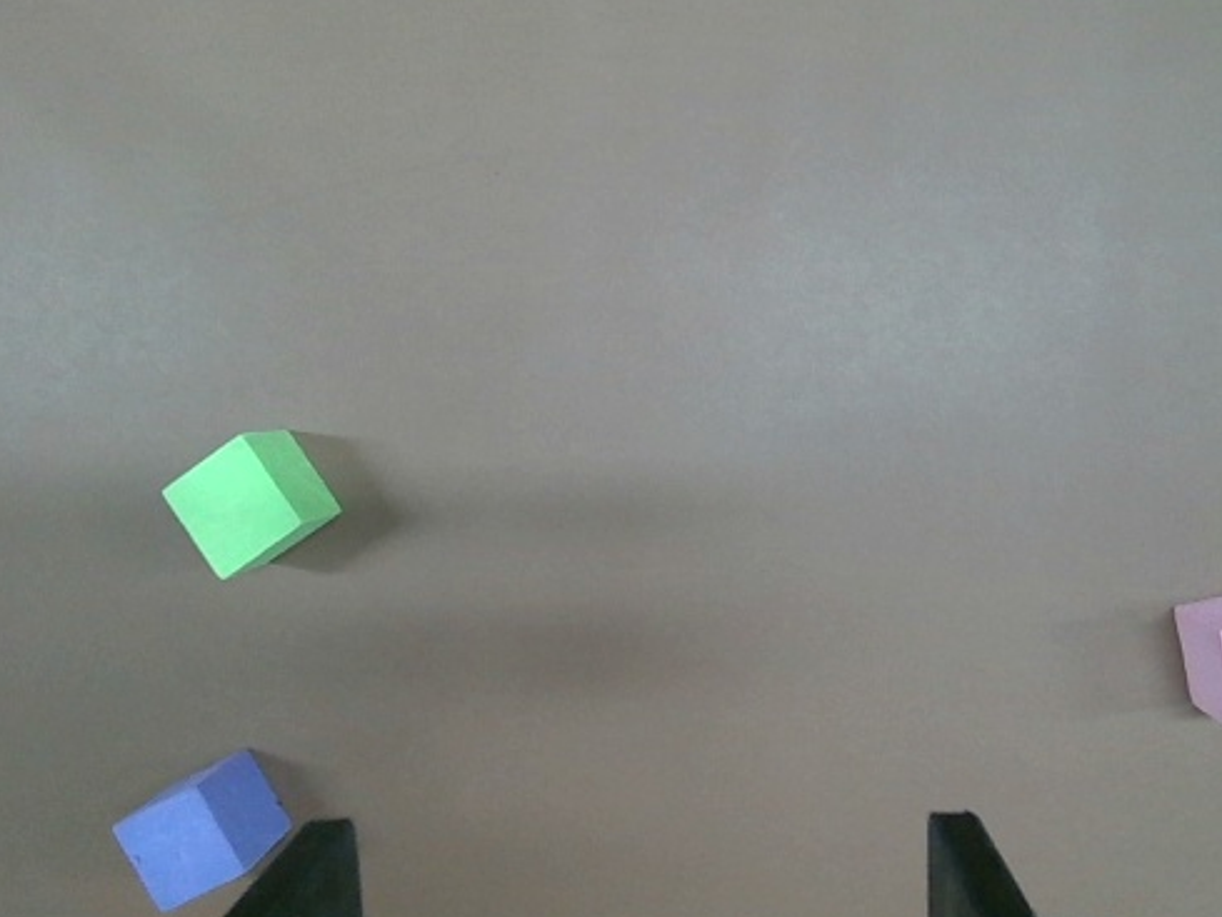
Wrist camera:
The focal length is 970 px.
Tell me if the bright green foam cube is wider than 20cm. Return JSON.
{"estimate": false}
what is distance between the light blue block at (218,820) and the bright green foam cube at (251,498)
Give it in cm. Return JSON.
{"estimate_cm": 19.0}
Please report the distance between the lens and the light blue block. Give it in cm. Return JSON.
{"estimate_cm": 55.2}
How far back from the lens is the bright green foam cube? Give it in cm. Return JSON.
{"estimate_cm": 52.9}
